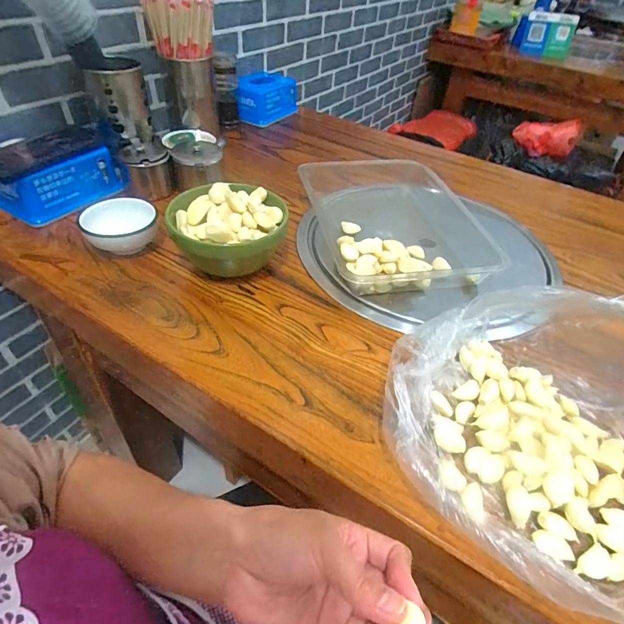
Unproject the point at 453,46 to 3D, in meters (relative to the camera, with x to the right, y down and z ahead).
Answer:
(0.732, -1.378, 2.076)

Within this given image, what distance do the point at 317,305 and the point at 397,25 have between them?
5.533ft

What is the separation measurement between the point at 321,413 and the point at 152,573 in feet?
0.622

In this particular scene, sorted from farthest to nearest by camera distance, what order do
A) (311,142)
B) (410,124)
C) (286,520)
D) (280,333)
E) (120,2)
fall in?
(410,124) > (311,142) > (120,2) > (280,333) > (286,520)

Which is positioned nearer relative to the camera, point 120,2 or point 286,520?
point 286,520

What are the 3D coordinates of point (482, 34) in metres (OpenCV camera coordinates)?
(0.858, -1.393, 2.011)

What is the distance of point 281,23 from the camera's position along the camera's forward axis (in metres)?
1.025

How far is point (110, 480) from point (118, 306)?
229 millimetres

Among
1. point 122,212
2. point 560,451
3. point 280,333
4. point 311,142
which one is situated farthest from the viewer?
point 311,142

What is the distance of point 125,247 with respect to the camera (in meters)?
0.537

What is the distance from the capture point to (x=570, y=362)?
1.508ft

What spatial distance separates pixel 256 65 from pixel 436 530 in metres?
1.123

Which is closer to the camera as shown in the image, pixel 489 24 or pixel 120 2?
pixel 120 2

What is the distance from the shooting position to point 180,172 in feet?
2.127

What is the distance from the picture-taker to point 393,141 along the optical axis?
90.3cm

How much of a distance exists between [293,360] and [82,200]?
0.443 meters

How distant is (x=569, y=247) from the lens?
0.660 metres

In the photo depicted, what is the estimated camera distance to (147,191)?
66.1 cm

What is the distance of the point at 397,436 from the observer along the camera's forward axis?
336mm

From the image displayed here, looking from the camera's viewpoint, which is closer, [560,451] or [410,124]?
[560,451]

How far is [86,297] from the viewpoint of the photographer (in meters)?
0.491

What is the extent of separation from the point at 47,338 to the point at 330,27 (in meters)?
1.166

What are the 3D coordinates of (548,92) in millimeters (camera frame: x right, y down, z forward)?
(1205, -1116, 2038)
